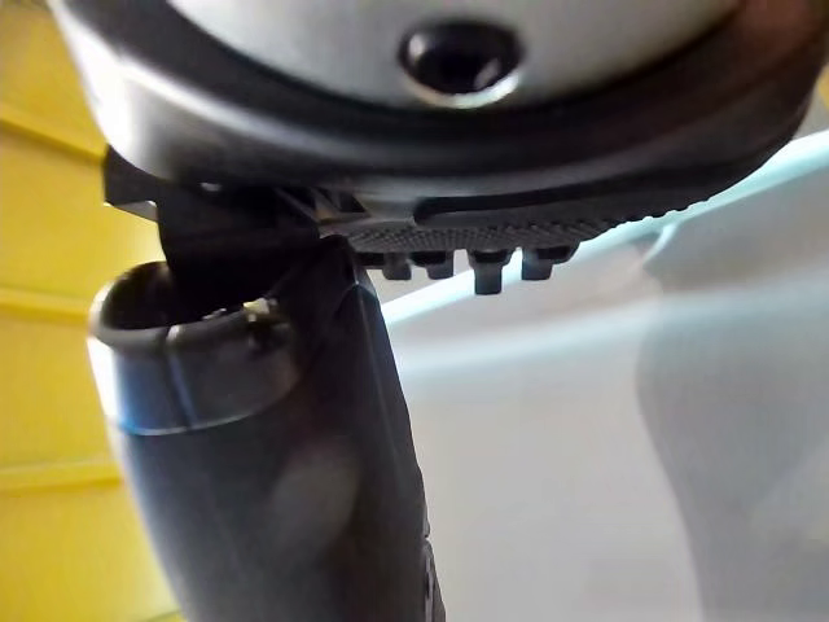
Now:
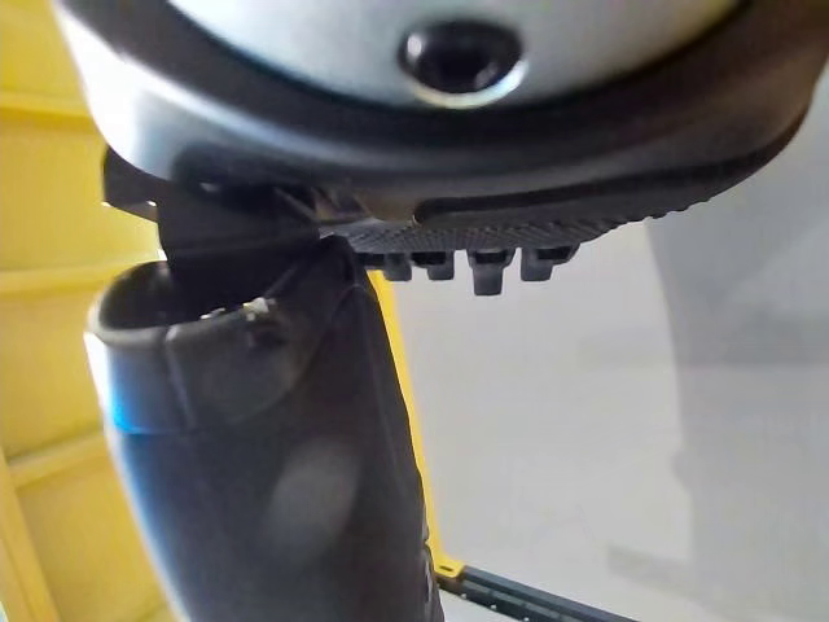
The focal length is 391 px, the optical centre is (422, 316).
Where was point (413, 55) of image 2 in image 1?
moved
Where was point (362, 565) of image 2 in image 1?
on the gripper
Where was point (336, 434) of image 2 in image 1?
on the gripper
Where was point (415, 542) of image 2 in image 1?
on the gripper
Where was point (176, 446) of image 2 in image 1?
on the gripper
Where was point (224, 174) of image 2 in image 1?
on the gripper
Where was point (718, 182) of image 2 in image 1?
on the gripper
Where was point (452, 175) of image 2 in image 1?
on the gripper
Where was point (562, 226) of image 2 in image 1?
on the gripper
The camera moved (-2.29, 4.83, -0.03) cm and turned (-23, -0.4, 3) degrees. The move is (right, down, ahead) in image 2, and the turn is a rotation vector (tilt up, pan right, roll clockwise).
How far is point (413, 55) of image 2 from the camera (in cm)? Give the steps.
Match in image 1: it moved, so can't triangulate
Estimated depth: about 5.0 cm
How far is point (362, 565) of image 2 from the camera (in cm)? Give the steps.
Match in image 1: it moves with the camera, so can't triangulate
Estimated depth: about 6.9 cm
